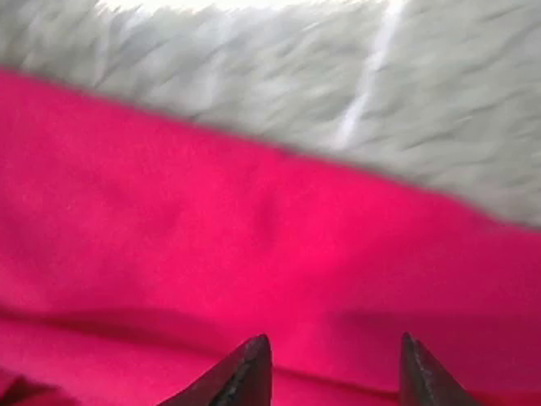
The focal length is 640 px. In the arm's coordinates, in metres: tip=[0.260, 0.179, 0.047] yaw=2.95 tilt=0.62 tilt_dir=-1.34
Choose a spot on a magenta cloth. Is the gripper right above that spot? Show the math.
Magenta cloth: pixel (46, 253)
Spot straight below the gripper: (366, 311)
Error right in the picture: about -0.097 m
Error up in the picture: about 0.011 m
Picture right, in the arm's axes = (cos(yaw), sin(yaw)) = (cos(2.95), sin(2.95)) = (-0.982, 0.190)
Picture up, in the arm's axes = (-sin(yaw), cos(yaw)) = (-0.190, -0.982)
Move = error right * picture right + error up * picture up = -0.097 * (-0.982, 0.190) + 0.011 * (-0.190, -0.982) = (0.093, -0.029) m
Target = tip + move = (0.260, 0.179) + (0.093, -0.029) = (0.353, 0.150) m
Distance to move = sqrt(0.093^2 + (-0.029)^2) = 0.097 m
Lined up (within 0.02 m)? 0.097 >= 0.02, so no
